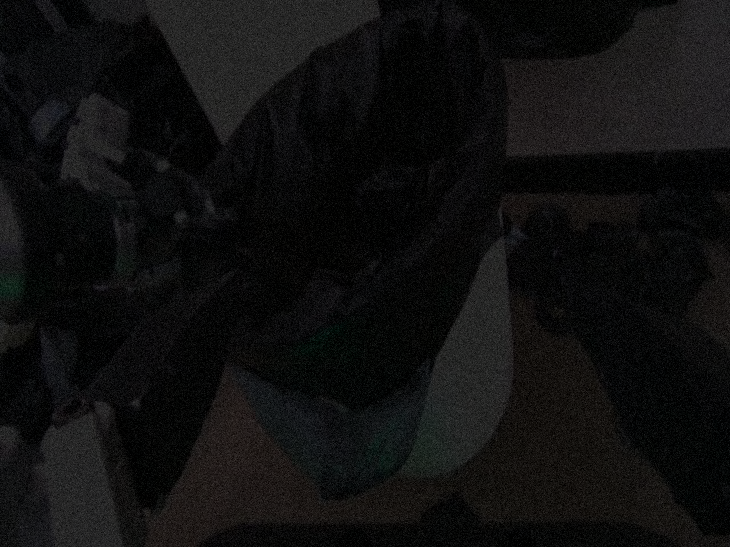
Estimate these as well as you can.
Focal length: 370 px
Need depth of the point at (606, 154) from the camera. around 50.3 cm
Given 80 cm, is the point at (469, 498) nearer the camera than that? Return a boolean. true
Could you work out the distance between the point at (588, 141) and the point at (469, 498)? around 39.0 cm
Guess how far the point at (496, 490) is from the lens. around 40.2 cm
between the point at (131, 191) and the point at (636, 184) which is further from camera the point at (636, 184)
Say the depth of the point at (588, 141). around 50.3 cm
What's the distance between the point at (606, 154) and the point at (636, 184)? around 5.5 cm
